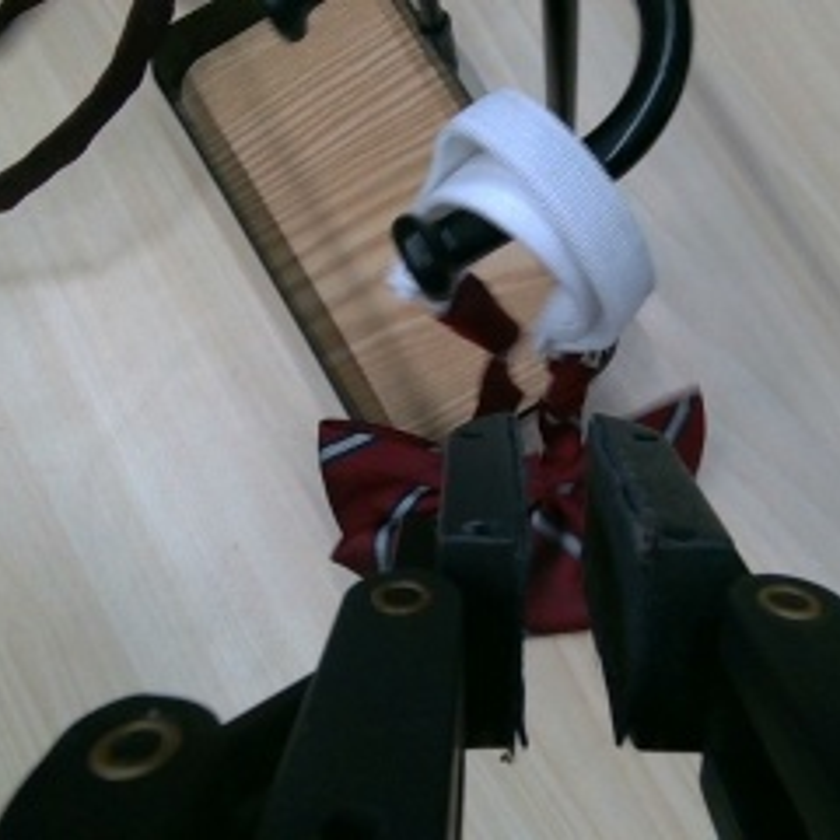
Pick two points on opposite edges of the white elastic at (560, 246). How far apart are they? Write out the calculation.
Actual size ≈ 4.0 cm
Edge pixels: (449, 123), (629, 323)
Size in pixels = √((629 - 449)² + (323 - 123)²) = 269 px
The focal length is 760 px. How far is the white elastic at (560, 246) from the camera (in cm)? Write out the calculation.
Distance from the camera = focal length · actual size / size in pixels = 760 · 4.0 / 269 = 11.3 cm
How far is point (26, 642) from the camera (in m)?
0.293
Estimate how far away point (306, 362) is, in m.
0.302
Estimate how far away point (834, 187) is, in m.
0.302
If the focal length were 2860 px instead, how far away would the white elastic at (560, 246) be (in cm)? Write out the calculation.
Distance from the camera = focal length · actual size / size in pixels = 2860 · 4.0 / 269 = 42.5 cm
